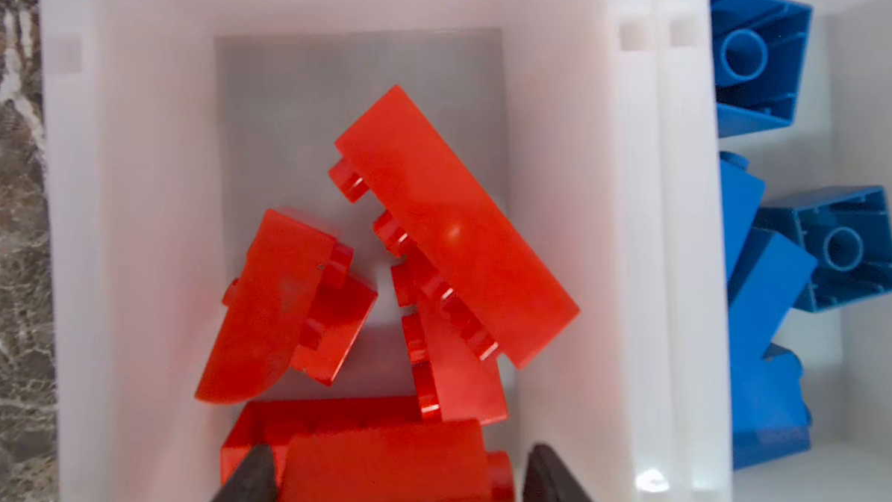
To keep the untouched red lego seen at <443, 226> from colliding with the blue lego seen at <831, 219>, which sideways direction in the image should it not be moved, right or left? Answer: right
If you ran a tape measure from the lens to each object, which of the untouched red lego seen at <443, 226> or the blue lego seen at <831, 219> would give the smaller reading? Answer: the untouched red lego
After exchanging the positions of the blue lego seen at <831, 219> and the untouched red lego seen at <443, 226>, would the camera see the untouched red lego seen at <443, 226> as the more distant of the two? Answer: yes
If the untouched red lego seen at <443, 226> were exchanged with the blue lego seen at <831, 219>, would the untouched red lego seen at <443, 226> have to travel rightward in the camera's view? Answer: yes
